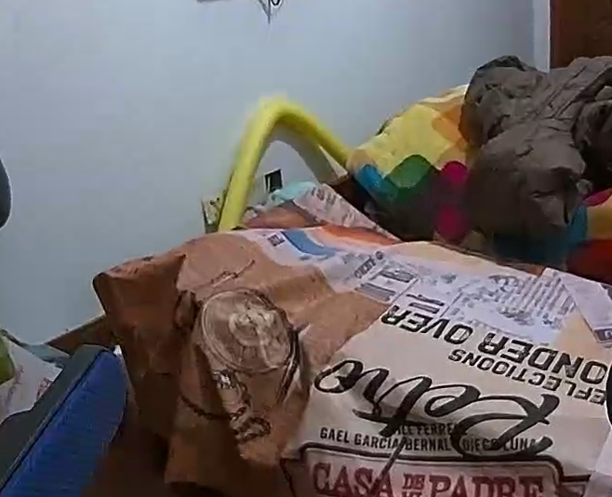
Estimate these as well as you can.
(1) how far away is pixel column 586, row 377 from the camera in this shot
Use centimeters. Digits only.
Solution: 57.8
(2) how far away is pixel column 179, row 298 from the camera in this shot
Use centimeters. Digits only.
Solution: 77.6
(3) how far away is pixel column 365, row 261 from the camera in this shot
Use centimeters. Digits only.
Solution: 88.2
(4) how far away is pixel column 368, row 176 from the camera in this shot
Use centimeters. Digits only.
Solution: 121.1
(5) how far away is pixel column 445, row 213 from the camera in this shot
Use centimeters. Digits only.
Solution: 106.8
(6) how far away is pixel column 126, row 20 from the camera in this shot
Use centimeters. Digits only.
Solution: 136.6
